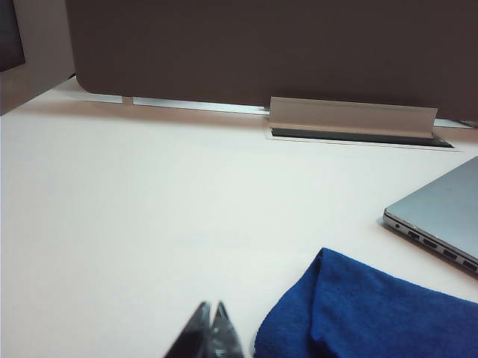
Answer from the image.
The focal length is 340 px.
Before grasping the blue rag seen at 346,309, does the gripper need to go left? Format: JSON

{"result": false}

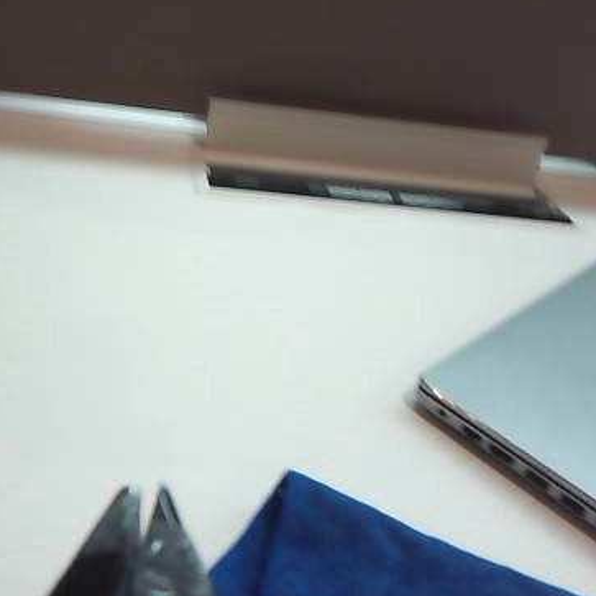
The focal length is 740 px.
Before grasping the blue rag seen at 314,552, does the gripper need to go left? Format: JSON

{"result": false}

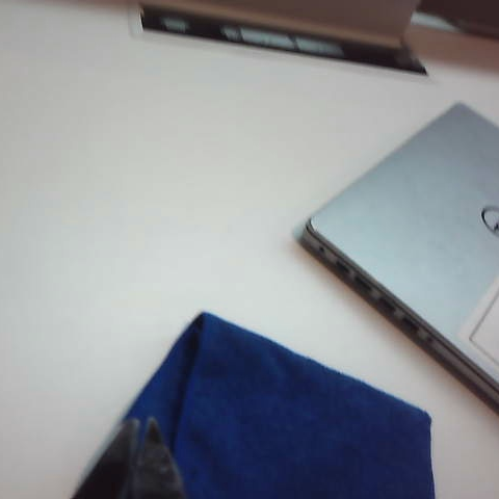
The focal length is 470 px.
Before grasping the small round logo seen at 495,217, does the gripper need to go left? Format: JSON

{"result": false}

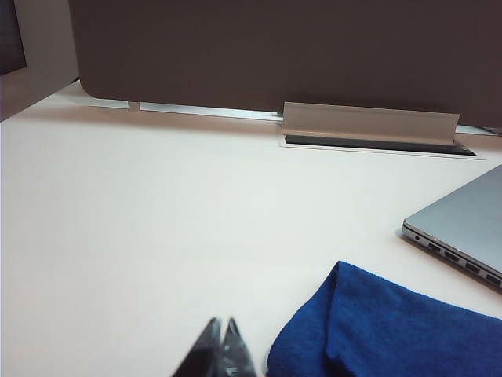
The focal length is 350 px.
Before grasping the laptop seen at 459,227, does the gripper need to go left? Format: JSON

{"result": false}

